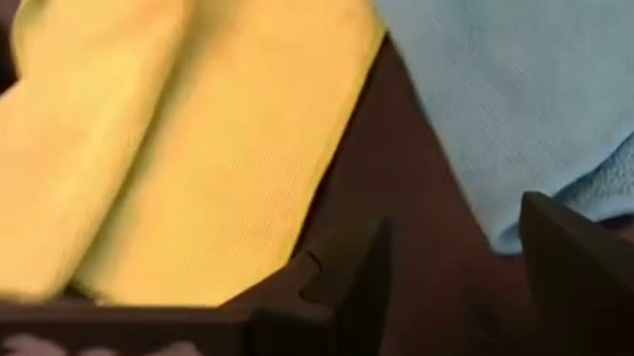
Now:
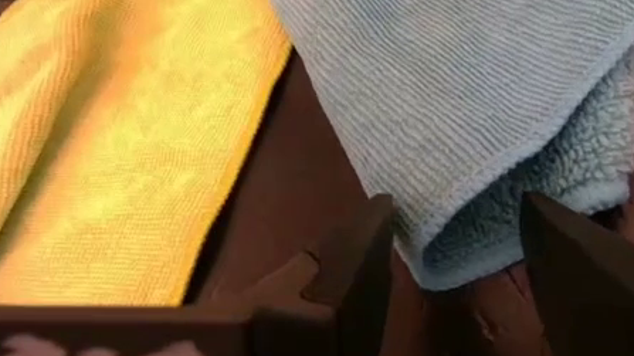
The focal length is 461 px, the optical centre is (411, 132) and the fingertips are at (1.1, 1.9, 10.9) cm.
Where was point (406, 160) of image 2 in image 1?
[493, 165]
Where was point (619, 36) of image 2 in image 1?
out of view
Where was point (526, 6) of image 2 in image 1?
[595, 45]
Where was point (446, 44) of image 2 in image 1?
[527, 68]
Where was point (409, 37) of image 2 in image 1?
[496, 55]
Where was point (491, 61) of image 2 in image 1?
[563, 89]
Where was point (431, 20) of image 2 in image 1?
[515, 43]
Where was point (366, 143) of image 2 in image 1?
[462, 146]
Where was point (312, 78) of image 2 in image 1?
[415, 81]
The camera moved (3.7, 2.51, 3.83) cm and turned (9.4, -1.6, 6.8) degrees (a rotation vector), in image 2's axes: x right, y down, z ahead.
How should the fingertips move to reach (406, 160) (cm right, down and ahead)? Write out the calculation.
In image 1: (493, 165)
Lens distortion: small
Corrected for the turn = (493, 165) rotated by (-9.4, 1.6, -6.8) degrees = (517, 232)
Parallax in x = 517 - 406 = 111 px
Pixels from centre = 517 - 411 = 106 px
Depth = (focal length × move right - pixels from centre × move ahead) / parallax = (461 × 3.7 - 106 × 3.83) / 111 = (1705.7 - 405.98) / 111 = 1299.72 / 111 = 11.7 cm
Right of the camera = (x - centre x) × depth / focal length = (406 - 411) × 11.7 / 461 = -0.1 cm
Down from the camera = (y - centre y) × depth / focal length = (160 - 132) × 11.7 / 461 = 0.7 cm
Offset = (right, down, depth) - fingertips = (-0.1, 0.7, 11.7) - (1.1, 1.9, 10.9) = (-1.2, -1.2, 0.8) cm
Between the fingers? maybe
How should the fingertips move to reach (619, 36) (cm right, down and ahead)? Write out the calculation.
In image 1: out of view, so can't triangulate
Depth by eye ≈ 11.7 cm
Right of the camera = (x - centre x) × depth / focal length = (619 - 411) × 11.7 / 461 = 5.3 cm
Down from the camera = (y - centre y) × depth / focal length = (36 - 132) × 11.7 / 461 = -2.4 cm
Offset = (right, down, depth) - fingertips = (5.3, -2.4, 11.7) - (1.1, 1.9, 10.9) = (4.2, -4.3, 0.8) cm
Between the fingers? no
